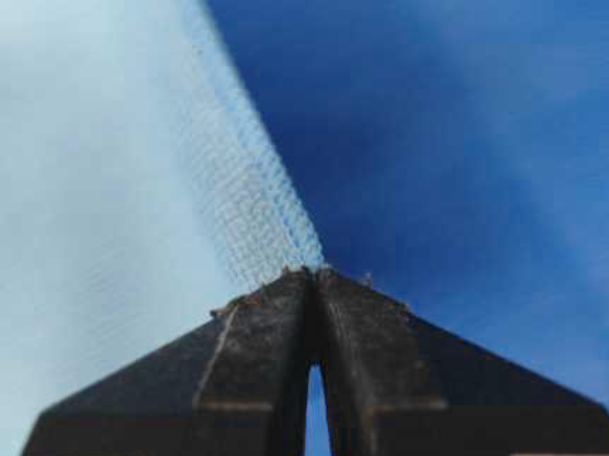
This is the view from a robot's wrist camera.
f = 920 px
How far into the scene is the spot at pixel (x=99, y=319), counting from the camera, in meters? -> Measured from the camera, the spot at pixel (x=99, y=319) is 0.204 m away.
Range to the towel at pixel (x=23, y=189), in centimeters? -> From where the picture was taken, the towel at pixel (x=23, y=189) is about 20.5 cm away.
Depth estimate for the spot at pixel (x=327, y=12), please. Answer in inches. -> Seen from the camera, the spot at pixel (x=327, y=12) lies at a depth of 8.8 in.
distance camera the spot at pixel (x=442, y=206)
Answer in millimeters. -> The spot at pixel (x=442, y=206) appears at a camera distance of 219 mm.
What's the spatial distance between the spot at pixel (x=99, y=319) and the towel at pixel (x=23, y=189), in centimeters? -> Straight-line distance, the spot at pixel (x=99, y=319) to the towel at pixel (x=23, y=189): 3.4 cm.
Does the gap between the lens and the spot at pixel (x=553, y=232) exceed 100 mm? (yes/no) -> Yes
